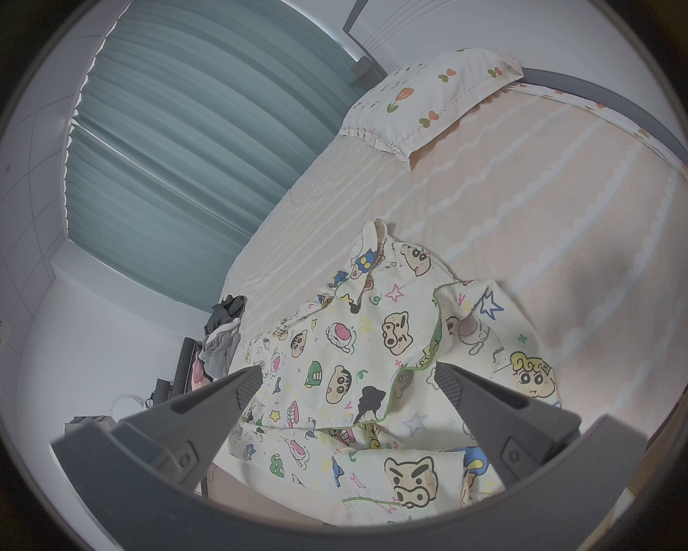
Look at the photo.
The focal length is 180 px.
| estimated depth of the spot at pixel <339, 160> | 67 cm |
| depth order the spot at pixel <205, 311> vs the spot at pixel <233, 247> - farther | the spot at pixel <205, 311> |
| the spot at pixel <273, 227> depth | 97 cm |
| real distance the spot at pixel <273, 227> to the spot at pixel <435, 139> | 88 cm |
| proximity winner the spot at pixel <435, 139> vs the spot at pixel <421, 244> | the spot at pixel <421, 244> |
